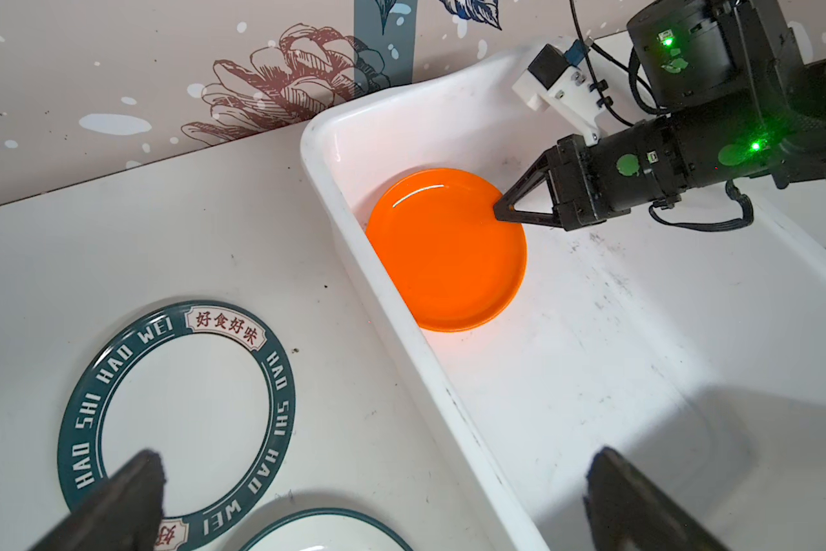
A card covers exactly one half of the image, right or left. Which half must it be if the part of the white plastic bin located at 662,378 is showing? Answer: Left
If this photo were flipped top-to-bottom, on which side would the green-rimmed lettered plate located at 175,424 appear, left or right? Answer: Left
